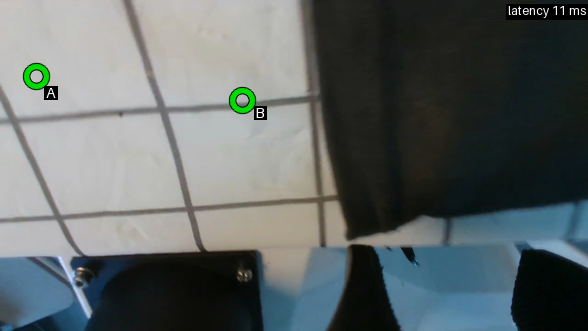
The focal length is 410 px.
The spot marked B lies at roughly 135 mm from the camera.
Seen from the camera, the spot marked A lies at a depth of 130 mm.
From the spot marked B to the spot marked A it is 64 mm.
